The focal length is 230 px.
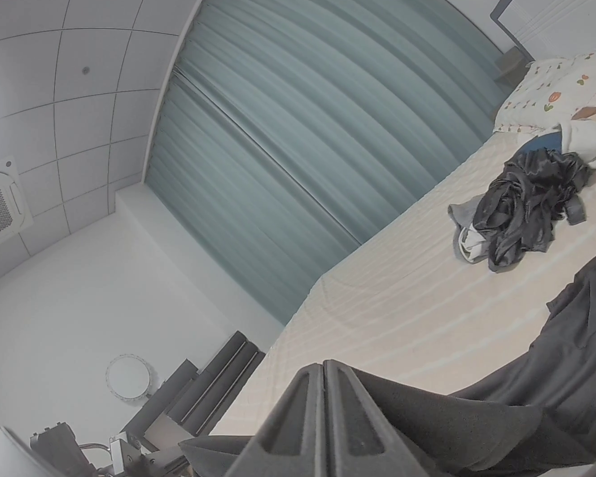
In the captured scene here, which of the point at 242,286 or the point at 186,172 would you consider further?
the point at 242,286

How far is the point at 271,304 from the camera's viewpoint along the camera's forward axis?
287.5cm

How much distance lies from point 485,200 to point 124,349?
124.38 inches

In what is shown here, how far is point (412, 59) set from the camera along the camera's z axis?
115.7 cm

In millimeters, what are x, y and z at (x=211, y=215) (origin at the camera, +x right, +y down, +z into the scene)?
(-1008, -266, 2627)

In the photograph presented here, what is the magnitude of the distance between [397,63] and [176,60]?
212.3cm

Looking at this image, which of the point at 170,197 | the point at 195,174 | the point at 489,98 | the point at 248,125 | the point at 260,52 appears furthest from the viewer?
the point at 170,197

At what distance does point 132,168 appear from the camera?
262.8cm

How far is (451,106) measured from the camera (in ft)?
3.869

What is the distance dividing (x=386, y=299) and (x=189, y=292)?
8.753 ft

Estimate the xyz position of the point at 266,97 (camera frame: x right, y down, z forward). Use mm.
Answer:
(-268, -1132, 1712)

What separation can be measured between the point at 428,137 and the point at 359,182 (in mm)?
592

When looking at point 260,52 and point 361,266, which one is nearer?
point 361,266

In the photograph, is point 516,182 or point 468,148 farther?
point 468,148

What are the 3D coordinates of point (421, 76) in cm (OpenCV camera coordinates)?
(76.3, -104.6, 118.0)

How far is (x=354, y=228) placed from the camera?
6.204ft

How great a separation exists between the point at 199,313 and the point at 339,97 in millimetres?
2818

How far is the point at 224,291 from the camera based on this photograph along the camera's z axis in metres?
2.812

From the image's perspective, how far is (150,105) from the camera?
6.993 feet

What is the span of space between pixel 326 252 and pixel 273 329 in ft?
4.613

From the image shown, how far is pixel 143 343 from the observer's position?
225.1cm

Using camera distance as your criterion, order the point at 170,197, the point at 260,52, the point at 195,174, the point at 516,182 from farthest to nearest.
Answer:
the point at 170,197 → the point at 195,174 → the point at 260,52 → the point at 516,182

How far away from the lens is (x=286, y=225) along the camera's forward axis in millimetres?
2199
